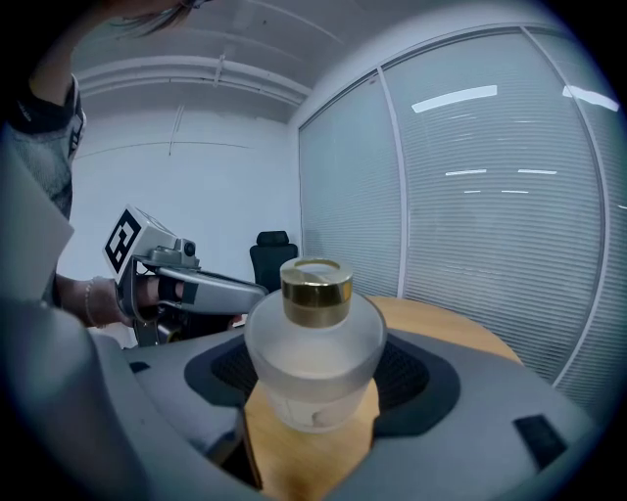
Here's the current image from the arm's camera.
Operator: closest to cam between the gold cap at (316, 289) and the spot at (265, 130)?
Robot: gold cap at (316, 289)
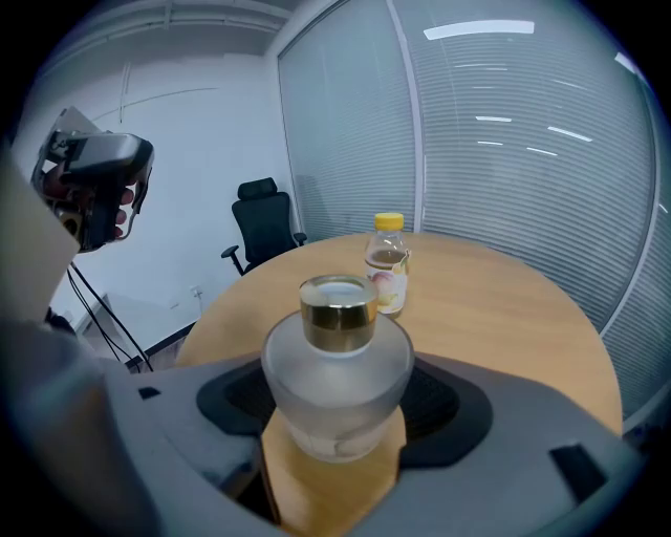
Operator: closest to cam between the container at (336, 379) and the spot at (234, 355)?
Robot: container at (336, 379)
